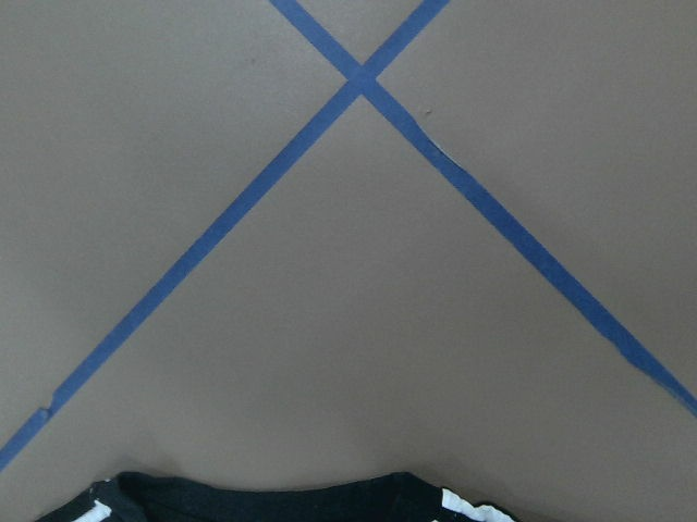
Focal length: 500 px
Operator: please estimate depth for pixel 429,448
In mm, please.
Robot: Approx. 255 mm
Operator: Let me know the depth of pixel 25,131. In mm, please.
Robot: Approx. 301 mm
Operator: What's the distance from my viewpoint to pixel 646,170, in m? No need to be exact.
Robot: Approx. 0.24 m
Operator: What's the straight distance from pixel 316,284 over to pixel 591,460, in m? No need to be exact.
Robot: Approx. 0.16 m
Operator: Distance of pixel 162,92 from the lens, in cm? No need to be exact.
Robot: Approx. 28 cm
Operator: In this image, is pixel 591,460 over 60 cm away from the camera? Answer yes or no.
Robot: No
